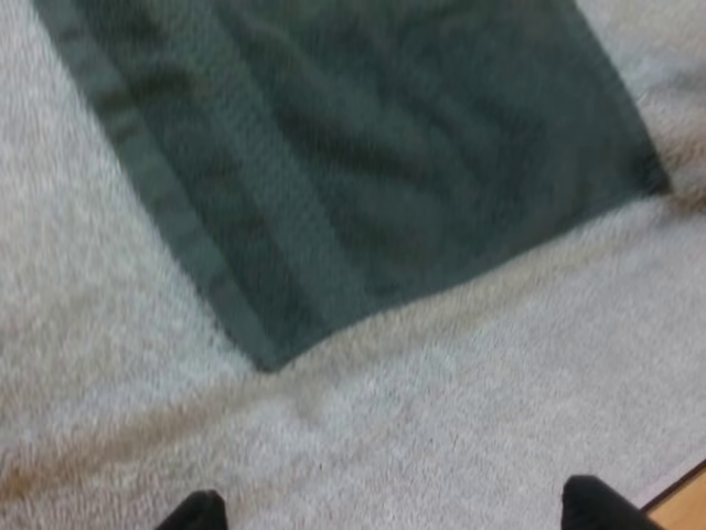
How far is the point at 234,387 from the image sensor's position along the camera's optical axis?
0.282 m

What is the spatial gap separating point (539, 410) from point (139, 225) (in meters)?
0.210

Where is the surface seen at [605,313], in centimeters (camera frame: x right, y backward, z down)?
(12.8, -36.3, 1.9)

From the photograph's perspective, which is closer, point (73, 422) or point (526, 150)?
point (73, 422)

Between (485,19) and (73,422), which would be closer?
(73,422)

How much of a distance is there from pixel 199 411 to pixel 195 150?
111mm

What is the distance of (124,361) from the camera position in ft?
0.871

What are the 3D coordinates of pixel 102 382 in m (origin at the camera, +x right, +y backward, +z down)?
(-0.102, -0.261, 0.041)

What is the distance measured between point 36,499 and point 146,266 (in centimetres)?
9.5

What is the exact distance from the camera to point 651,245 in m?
0.385

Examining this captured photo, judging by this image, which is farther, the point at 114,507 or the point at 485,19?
the point at 485,19

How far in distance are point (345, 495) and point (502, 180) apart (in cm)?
17.6

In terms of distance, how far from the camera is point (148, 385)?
267 mm

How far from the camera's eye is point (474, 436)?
32.1 cm

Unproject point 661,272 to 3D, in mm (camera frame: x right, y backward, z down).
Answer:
(166, -382, -3)

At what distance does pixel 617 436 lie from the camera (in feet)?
1.175

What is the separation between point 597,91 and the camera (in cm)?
38.7

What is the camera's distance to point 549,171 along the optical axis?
0.364m

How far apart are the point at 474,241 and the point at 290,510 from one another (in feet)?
0.512

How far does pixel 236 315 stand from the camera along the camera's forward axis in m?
0.289

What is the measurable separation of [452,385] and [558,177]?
13.2 cm
